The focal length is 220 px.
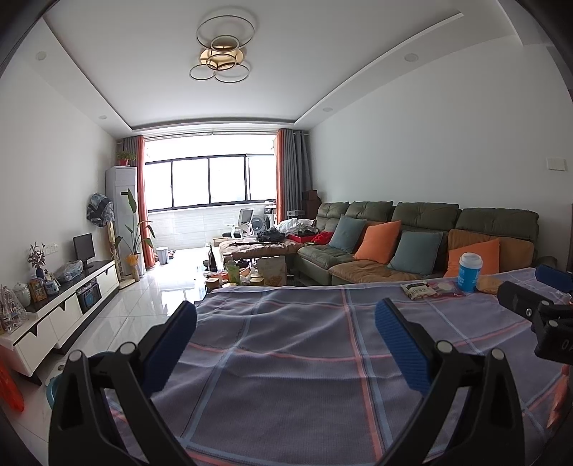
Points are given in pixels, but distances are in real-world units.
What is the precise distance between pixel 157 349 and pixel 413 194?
2.246m

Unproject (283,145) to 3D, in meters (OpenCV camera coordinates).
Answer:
(-0.089, -1.662, 3.714)

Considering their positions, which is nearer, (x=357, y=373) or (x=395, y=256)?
(x=357, y=373)

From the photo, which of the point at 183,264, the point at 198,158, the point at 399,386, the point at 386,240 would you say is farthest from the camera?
the point at 198,158

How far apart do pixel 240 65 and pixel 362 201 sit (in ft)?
7.013

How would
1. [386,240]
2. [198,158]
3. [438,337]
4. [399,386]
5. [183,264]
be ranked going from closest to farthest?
[399,386] < [438,337] < [386,240] < [183,264] < [198,158]

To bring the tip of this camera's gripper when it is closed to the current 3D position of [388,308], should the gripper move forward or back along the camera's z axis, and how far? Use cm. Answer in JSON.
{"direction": "back", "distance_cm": 3.9}

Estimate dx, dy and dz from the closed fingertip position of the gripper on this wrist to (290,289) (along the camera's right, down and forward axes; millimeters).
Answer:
(6, 70, 317)

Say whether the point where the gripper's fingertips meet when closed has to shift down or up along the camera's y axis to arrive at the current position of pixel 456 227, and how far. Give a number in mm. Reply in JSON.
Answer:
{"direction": "up", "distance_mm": 118}

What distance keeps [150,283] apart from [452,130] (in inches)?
149.55

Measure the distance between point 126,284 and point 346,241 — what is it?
2.818 m

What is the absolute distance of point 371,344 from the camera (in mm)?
261

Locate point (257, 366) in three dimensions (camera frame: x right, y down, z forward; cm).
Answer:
(-3.7, 15.2, 23.0)

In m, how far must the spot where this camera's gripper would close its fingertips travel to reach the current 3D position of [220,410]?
0.149

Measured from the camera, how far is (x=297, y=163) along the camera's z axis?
12.552 ft

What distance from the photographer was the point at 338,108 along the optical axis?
9.279 feet

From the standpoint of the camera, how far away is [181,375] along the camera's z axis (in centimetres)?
19.6

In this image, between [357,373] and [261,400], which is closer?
[261,400]

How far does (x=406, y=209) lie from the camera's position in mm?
1789

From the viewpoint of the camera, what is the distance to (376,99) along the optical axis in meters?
2.121

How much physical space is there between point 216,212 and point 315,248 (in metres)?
3.109

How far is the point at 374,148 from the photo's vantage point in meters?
2.343

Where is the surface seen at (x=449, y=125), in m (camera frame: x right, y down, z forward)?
(1.384, -0.972, 1.333)

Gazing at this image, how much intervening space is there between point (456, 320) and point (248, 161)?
5154 mm

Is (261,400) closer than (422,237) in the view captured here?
Yes

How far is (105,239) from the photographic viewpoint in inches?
91.00

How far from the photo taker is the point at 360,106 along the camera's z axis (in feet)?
8.017
